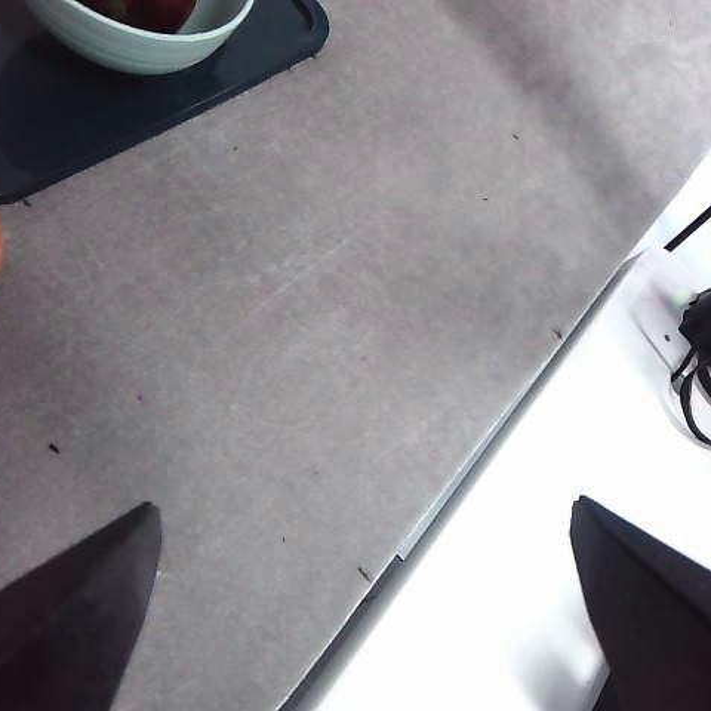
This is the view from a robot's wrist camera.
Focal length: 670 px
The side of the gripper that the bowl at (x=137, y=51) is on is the left.
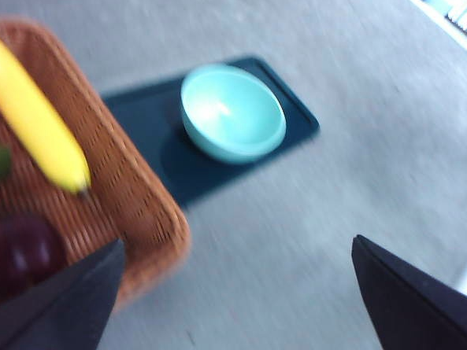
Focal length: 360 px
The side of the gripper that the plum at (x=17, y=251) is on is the left.
